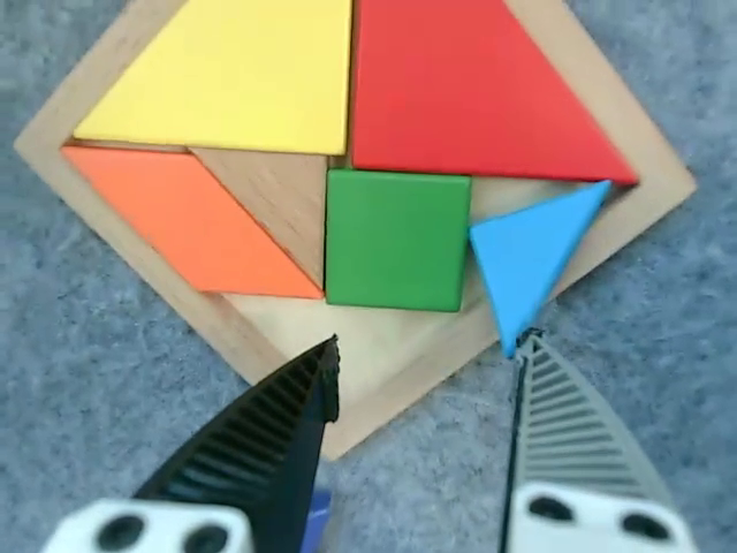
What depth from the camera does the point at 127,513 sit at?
0.074 meters

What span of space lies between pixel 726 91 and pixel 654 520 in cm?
10.6

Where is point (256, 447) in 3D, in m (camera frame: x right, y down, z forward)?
(-0.020, 0.030, 0.092)

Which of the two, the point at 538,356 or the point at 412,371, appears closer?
the point at 538,356

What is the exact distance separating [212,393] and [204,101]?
84 mm

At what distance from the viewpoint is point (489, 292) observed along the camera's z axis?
12.7cm

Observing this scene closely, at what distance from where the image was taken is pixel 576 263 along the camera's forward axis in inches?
5.14

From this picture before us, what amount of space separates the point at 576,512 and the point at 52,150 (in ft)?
0.459

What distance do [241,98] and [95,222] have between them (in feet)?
0.170

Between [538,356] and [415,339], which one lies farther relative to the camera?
[415,339]

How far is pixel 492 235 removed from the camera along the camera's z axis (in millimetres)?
128

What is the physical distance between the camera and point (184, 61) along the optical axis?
123mm

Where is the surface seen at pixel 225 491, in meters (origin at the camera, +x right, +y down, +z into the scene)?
(-0.023, 0.034, 0.083)

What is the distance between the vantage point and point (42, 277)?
15.1cm

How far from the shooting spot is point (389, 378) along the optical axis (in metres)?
0.146

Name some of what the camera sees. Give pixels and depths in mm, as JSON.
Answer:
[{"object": "wooden tray", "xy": [390, 386], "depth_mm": 145}, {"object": "blue triangle", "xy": [529, 259], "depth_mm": 125}, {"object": "green square", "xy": [397, 236], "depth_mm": 130}]

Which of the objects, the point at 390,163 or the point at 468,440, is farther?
the point at 468,440

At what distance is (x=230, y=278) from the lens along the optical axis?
137 mm
